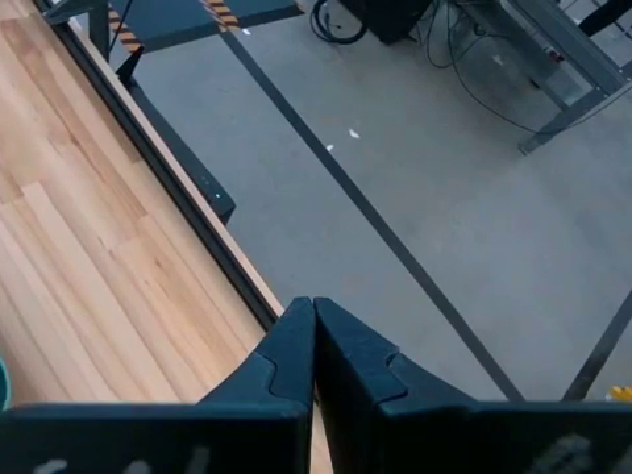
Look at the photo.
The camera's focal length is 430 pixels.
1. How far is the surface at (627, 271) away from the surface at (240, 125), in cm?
226.1 cm.
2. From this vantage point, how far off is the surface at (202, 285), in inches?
21.3 in.
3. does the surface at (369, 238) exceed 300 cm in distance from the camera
No.
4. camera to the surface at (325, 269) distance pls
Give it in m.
1.666 m.
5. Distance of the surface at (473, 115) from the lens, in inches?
99.6 in.
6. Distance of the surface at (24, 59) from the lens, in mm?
566 mm.
